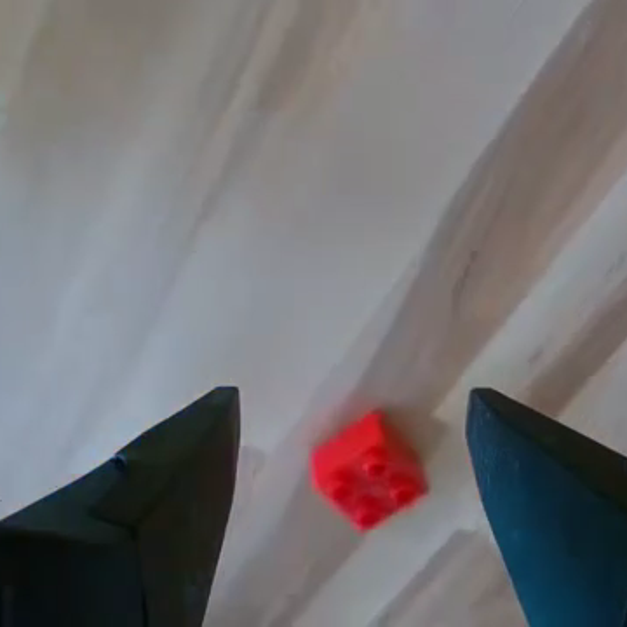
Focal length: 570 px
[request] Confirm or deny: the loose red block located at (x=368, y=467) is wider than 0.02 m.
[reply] Yes.
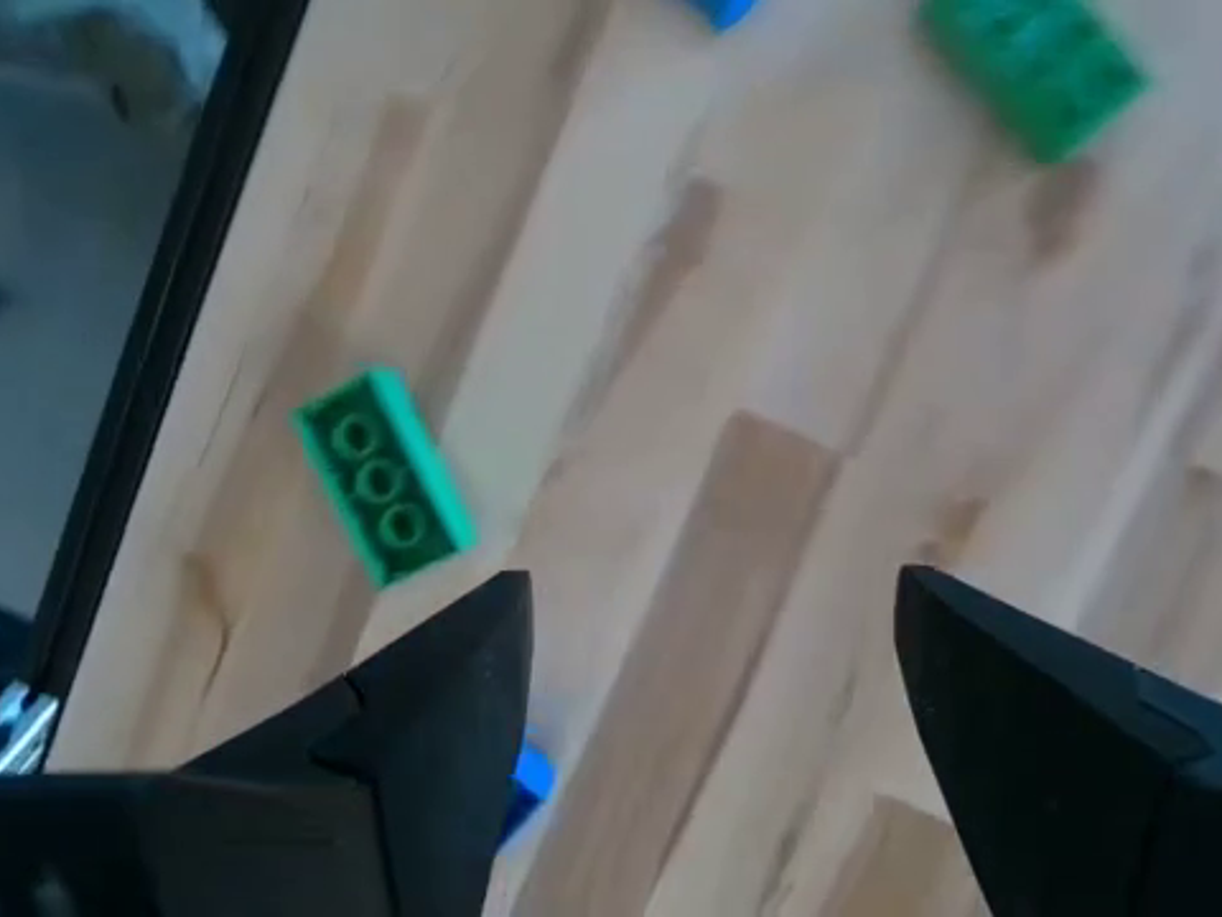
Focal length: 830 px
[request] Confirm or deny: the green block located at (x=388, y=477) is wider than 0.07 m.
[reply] No.
